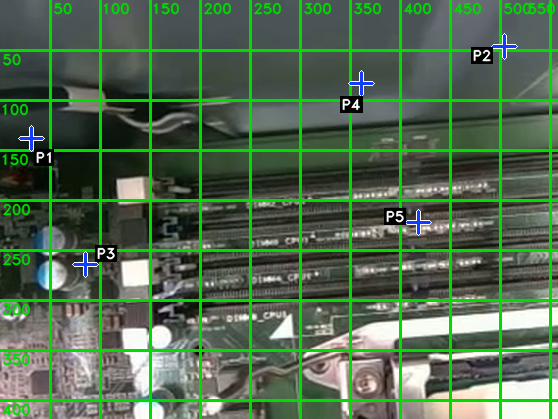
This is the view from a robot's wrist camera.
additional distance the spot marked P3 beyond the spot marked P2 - 7.0 cm
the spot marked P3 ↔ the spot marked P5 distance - 9.1 cm
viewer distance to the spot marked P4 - 13.8 cm
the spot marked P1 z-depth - 16.6 cm
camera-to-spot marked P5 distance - 17.0 cm
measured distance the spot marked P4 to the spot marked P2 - 3.5 cm
